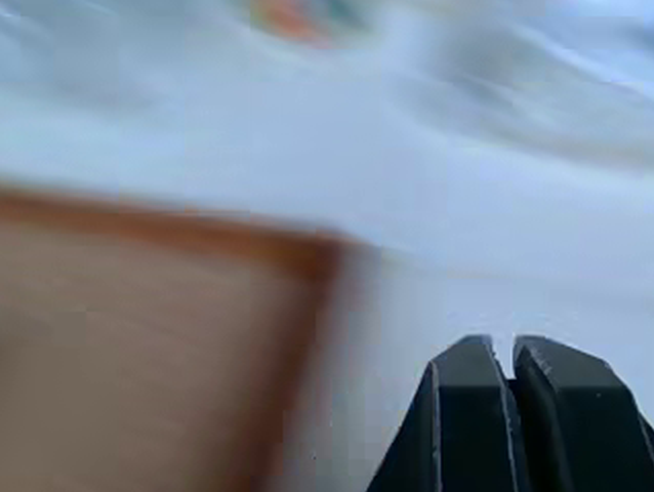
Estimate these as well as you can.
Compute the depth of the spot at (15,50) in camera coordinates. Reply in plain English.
That's 13.2 in.
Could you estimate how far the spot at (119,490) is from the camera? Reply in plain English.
I'd say 6.8 in.
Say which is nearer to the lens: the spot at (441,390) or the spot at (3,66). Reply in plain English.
The closer one is the spot at (441,390).
